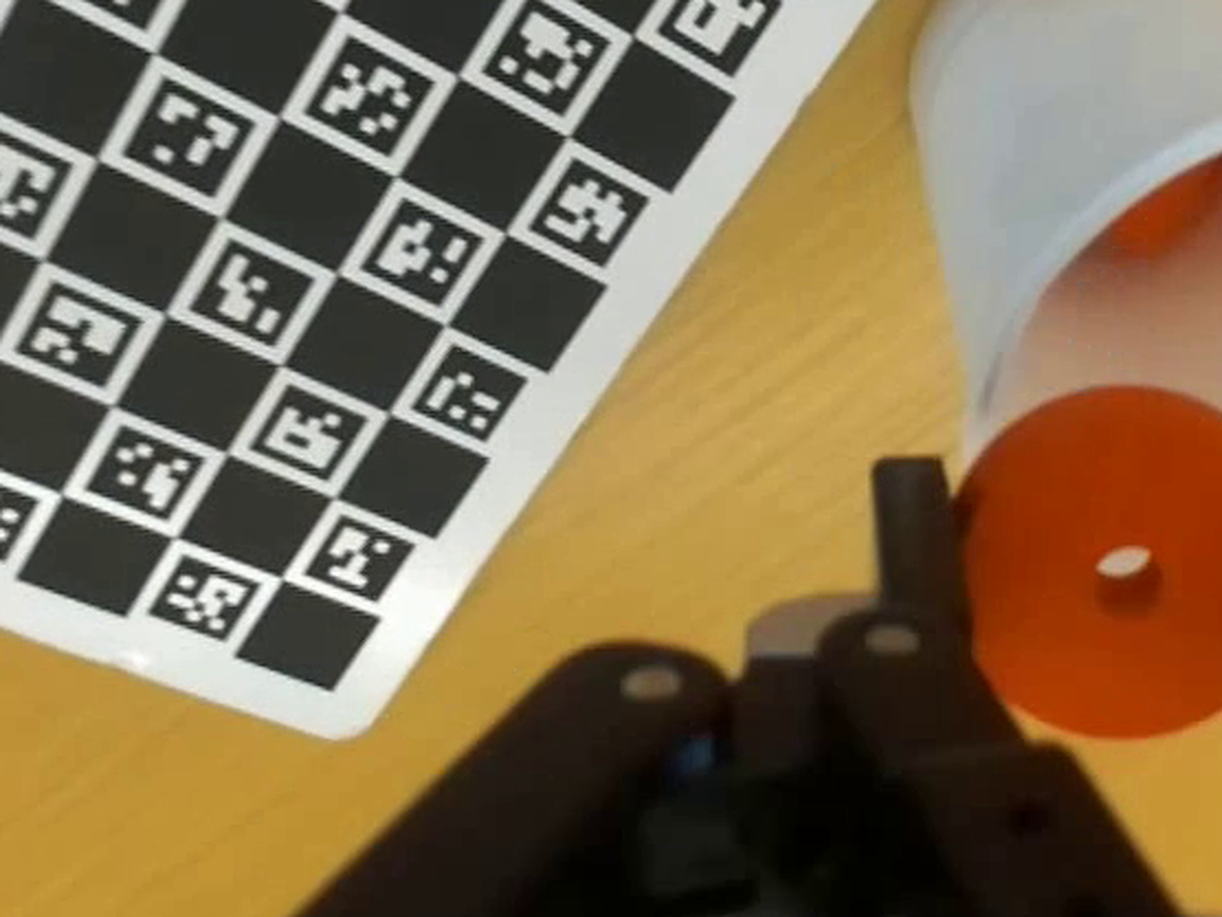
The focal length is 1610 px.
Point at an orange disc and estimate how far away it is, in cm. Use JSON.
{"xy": [1128, 517], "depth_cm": 15.9}
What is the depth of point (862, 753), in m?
0.111
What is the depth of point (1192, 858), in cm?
41.7
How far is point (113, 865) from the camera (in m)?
0.353
